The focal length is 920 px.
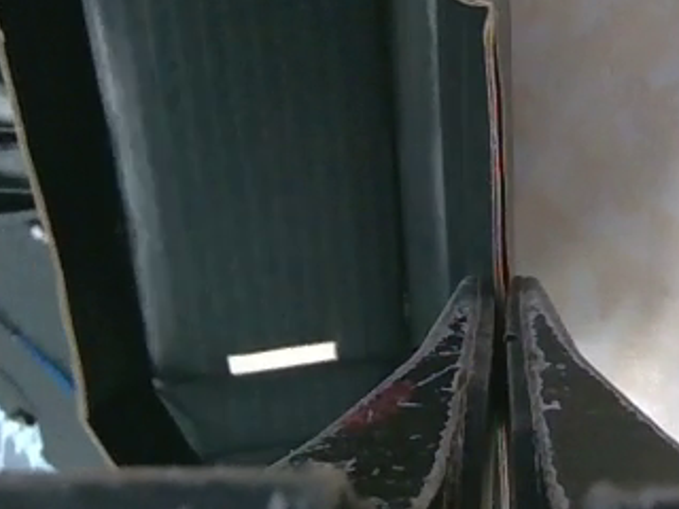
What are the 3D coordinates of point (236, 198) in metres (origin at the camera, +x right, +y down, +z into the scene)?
(-0.024, -0.014, 0.235)

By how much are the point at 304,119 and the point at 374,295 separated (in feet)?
0.168

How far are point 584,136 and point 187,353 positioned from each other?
0.387 ft

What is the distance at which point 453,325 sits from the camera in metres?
0.118

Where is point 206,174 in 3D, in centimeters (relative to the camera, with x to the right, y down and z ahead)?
(-3.1, -2.0, 23.2)

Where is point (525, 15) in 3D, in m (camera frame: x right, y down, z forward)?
(0.046, -0.060, 0.224)

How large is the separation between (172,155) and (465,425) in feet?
0.513

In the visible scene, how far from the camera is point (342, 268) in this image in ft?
0.793

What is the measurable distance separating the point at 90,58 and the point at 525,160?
0.355 feet

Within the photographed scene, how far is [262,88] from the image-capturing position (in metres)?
0.220

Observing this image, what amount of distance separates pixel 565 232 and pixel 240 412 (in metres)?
0.100

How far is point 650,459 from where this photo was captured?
0.077m

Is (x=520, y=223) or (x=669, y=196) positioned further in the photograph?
(x=520, y=223)

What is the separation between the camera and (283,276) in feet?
0.801

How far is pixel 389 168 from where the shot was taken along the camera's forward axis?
22.8 centimetres

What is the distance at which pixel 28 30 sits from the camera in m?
0.211

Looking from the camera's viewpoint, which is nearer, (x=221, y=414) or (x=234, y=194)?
(x=234, y=194)

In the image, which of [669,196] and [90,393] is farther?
[90,393]

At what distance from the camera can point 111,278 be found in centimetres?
24.3

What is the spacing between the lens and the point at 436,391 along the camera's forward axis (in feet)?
0.317

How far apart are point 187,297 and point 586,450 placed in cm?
18.0

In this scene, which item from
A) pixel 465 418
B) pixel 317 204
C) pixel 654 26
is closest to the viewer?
pixel 465 418

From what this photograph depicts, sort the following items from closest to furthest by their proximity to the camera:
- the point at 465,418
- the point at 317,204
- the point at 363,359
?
the point at 465,418, the point at 317,204, the point at 363,359
